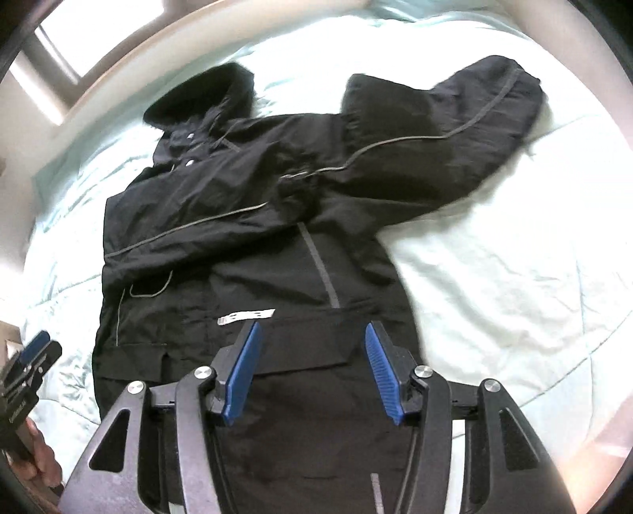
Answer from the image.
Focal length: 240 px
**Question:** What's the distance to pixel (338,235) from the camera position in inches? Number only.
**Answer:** 11.7

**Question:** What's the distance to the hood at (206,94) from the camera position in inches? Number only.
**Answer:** 16.2

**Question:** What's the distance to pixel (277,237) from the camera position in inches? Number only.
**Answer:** 12.7

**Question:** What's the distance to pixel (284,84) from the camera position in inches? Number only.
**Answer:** 17.0

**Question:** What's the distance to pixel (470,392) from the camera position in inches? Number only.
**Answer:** 2.7

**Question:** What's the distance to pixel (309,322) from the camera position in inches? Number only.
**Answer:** 10.9

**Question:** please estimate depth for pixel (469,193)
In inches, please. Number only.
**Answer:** 10.8

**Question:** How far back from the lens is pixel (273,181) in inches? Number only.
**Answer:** 13.6

